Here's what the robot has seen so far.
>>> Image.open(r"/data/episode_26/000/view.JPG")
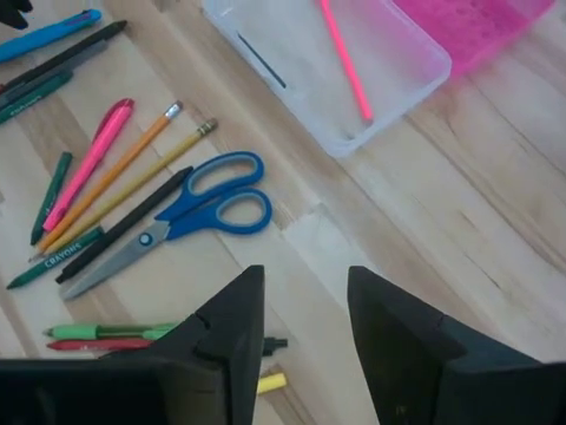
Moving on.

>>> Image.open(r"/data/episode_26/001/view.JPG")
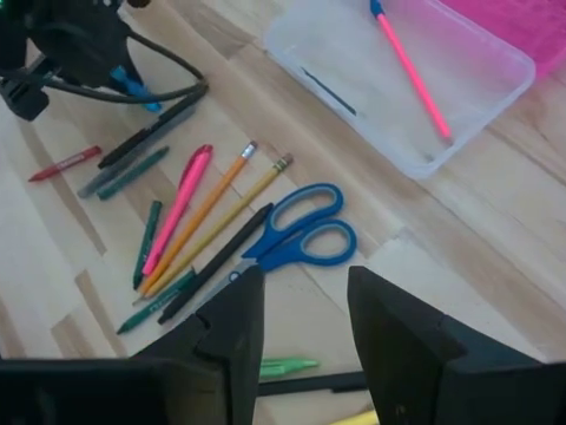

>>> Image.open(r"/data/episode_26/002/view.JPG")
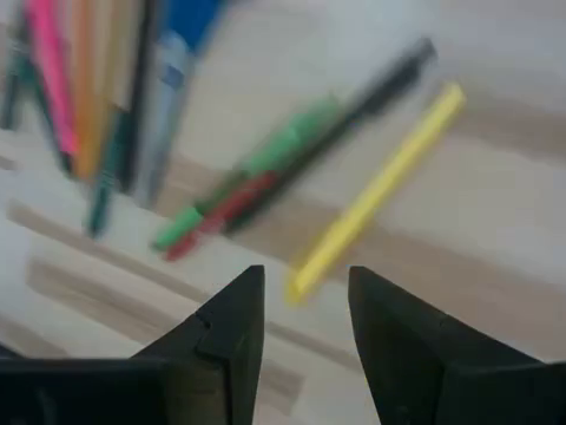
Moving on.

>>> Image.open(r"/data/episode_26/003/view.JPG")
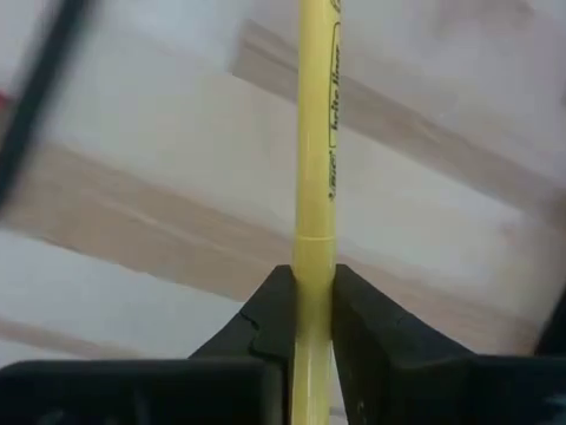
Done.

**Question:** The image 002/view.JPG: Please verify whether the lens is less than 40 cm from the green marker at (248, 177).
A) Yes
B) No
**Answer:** A

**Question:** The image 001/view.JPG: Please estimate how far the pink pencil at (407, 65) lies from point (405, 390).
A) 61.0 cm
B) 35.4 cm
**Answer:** B

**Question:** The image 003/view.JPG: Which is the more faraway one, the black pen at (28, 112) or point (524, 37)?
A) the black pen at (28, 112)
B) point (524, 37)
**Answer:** B

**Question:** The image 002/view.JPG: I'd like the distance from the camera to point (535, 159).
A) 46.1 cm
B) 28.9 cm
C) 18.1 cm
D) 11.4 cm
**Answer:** C

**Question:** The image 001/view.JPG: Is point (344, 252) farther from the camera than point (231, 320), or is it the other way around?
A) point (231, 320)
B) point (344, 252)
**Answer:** B

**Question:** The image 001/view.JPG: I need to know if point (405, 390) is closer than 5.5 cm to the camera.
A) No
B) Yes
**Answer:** A

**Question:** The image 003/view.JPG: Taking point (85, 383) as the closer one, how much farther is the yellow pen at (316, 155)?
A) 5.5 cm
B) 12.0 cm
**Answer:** A

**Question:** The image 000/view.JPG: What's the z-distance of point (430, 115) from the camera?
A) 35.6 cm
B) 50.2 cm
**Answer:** A

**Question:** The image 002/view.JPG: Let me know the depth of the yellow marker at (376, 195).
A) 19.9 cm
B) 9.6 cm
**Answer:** A

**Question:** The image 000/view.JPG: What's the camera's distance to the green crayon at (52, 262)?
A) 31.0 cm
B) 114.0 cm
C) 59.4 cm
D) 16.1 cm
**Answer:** A

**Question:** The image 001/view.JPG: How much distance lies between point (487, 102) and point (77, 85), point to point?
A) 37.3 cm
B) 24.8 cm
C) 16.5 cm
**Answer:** A

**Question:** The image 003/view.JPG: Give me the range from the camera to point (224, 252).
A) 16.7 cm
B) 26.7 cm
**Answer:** A

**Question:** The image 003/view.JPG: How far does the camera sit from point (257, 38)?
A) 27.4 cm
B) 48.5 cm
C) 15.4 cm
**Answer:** C

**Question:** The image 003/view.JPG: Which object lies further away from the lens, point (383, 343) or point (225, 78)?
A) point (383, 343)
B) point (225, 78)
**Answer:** B

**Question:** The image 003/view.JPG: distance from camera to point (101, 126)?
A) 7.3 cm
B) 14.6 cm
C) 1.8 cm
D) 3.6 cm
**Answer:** B

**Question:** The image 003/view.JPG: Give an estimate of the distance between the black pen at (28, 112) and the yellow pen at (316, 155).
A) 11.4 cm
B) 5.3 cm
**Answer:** A

